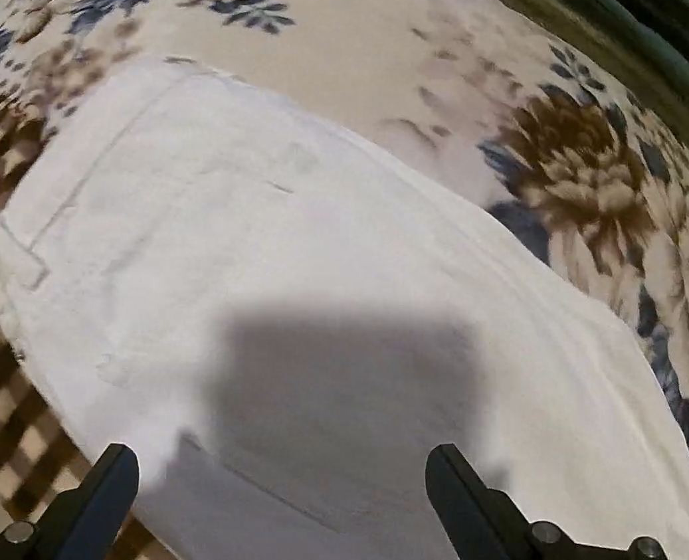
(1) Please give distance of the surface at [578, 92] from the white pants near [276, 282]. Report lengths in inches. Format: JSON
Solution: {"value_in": 12.7}
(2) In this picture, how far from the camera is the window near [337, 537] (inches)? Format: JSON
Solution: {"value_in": null}
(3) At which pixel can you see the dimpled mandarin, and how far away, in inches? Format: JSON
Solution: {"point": null, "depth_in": null}
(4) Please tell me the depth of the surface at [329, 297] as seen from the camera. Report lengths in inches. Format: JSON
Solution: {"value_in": 7.2}
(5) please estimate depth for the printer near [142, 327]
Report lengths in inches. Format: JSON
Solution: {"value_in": null}
